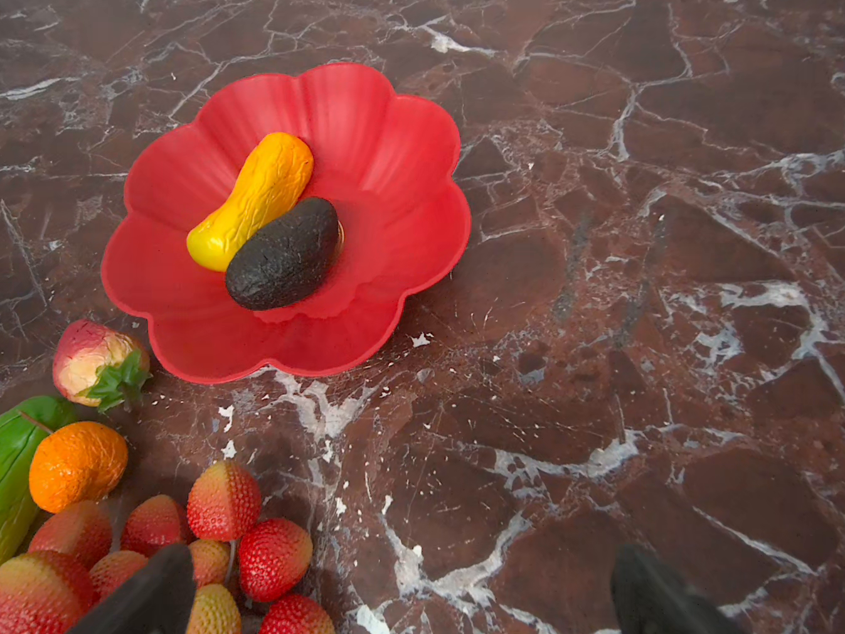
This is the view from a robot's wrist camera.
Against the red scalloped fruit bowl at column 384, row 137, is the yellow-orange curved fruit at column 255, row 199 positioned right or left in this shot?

left

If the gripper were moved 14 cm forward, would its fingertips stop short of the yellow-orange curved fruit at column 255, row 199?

yes

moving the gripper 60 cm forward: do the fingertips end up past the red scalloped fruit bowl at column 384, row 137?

yes

